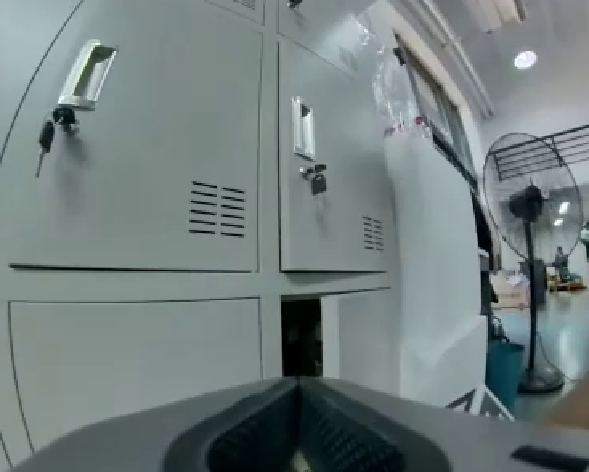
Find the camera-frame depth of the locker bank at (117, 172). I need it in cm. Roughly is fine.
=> approx. 21 centimetres
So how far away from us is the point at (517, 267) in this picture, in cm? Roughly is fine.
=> approx. 352 centimetres
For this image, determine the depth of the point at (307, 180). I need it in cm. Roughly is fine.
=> approx. 34 centimetres
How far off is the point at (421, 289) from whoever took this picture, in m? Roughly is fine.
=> approx. 0.45 metres
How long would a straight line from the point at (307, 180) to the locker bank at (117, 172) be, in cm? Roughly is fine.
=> approx. 23 centimetres
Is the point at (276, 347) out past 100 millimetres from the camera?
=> yes
